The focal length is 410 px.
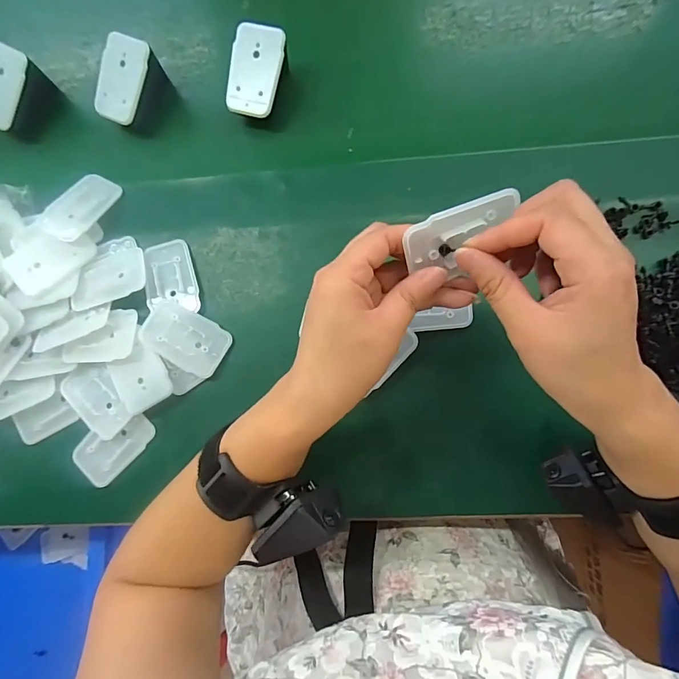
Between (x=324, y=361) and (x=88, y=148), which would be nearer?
(x=324, y=361)

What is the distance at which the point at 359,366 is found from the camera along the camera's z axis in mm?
211

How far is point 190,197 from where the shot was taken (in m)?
0.360

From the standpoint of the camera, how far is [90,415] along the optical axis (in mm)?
337

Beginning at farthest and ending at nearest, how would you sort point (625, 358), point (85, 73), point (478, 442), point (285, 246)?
point (85, 73)
point (285, 246)
point (478, 442)
point (625, 358)

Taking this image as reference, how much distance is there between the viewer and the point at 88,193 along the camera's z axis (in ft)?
1.173

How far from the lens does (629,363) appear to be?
20.1 centimetres

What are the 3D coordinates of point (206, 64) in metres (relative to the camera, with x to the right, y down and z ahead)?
(-0.125, -0.258, 0.382)

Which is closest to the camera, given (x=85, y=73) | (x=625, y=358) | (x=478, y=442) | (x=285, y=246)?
(x=625, y=358)

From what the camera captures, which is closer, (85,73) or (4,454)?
(4,454)

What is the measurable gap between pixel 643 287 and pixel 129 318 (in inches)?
16.36

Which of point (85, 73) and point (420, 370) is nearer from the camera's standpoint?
point (420, 370)

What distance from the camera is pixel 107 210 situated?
359 mm

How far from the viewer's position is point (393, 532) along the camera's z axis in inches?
14.35

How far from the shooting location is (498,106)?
0.382 meters

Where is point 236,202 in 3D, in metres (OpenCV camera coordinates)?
(-0.090, -0.120, 0.357)

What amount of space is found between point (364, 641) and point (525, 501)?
0.480 feet

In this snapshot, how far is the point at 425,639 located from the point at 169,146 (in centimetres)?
43.5

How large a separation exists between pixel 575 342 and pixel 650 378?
0.057 metres

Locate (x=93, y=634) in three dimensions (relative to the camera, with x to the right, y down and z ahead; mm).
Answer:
(-148, 178, 245)

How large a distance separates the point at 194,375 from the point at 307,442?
0.159m

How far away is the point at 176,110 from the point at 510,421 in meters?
0.406

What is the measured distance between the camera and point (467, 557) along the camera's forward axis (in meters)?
0.341
